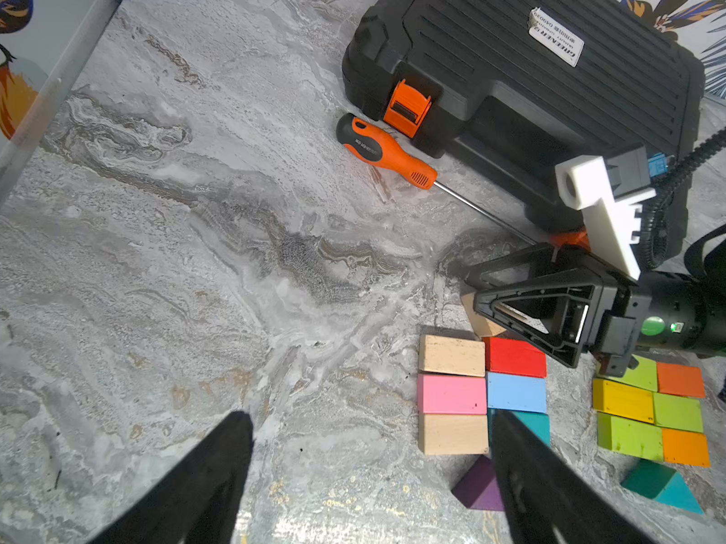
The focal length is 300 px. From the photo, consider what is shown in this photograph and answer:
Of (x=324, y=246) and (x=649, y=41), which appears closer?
(x=324, y=246)

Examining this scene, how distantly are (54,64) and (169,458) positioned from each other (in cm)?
37.8

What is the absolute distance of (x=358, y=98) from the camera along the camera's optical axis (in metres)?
0.302

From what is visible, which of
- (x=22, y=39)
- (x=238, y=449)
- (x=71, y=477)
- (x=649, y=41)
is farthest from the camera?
(x=649, y=41)

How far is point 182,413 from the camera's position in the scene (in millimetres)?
244

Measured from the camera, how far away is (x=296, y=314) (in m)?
0.273

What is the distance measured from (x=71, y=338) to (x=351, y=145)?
10.67 inches

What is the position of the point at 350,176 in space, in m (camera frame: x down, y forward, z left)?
(-0.093, 0.310, 0.012)

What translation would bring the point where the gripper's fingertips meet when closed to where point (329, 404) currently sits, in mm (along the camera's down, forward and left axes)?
(58, 166, 32)

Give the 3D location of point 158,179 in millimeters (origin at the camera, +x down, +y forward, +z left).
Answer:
(-78, 275, 182)

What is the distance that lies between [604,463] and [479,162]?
11.82 inches

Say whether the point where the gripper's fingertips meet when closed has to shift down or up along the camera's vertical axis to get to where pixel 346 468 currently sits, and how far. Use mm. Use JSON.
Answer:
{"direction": "down", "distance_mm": 104}

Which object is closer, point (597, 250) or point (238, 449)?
point (238, 449)

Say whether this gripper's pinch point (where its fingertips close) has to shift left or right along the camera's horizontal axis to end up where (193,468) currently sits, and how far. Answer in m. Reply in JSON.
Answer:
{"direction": "left", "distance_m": 0.043}

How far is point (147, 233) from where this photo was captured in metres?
0.264

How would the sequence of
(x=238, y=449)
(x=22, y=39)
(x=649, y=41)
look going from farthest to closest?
(x=649, y=41) → (x=22, y=39) → (x=238, y=449)

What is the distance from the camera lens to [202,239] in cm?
27.1

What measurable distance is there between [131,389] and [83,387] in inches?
1.26

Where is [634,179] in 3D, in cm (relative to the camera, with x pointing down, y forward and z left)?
(-5.9, 19.8, -18.5)

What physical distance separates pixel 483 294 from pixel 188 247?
0.819 feet

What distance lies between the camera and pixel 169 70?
0.297 m

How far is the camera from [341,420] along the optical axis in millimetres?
263

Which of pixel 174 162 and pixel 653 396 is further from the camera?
pixel 653 396

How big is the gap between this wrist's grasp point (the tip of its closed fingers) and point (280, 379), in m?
0.182

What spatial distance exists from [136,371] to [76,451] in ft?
0.190

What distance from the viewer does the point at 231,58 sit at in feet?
1.025

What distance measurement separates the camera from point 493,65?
0.901ft
